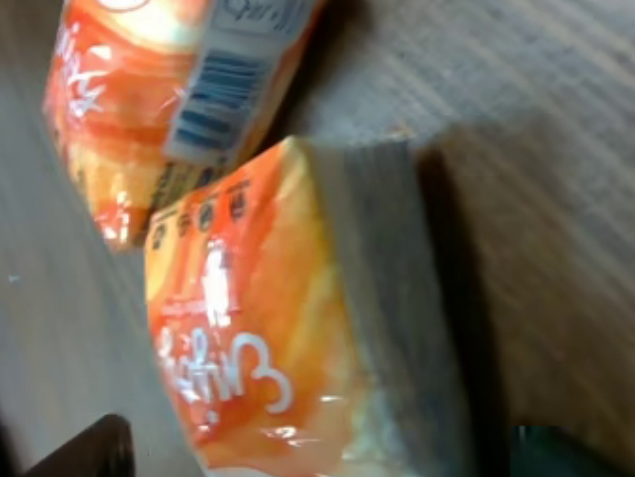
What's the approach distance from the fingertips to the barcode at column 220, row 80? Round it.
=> The barcode at column 220, row 80 is 4cm ahead.
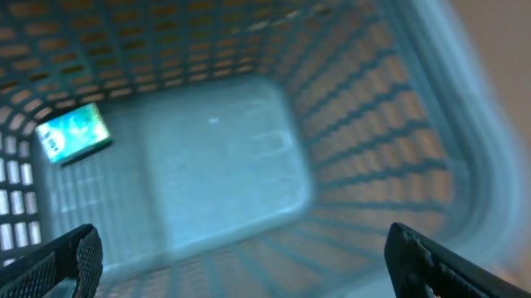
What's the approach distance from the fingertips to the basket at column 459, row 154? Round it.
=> The basket at column 459, row 154 is 11cm ahead.
